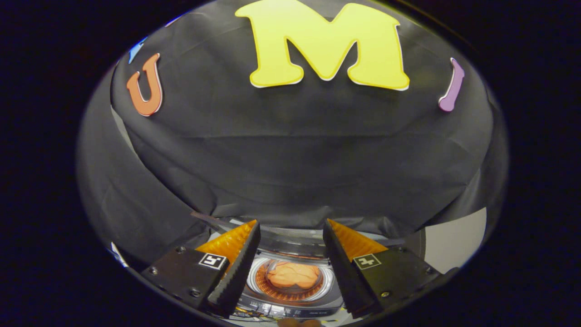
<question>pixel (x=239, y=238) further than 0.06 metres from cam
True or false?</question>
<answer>True</answer>
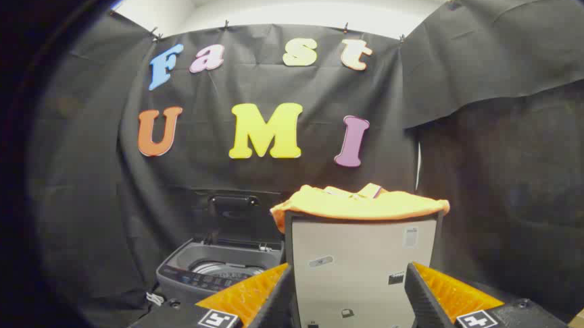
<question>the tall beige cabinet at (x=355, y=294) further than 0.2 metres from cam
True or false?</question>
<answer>True</answer>
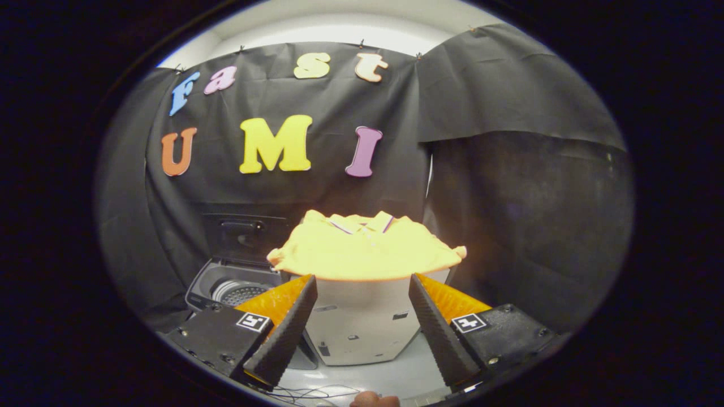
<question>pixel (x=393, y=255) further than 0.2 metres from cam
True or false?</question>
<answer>True</answer>
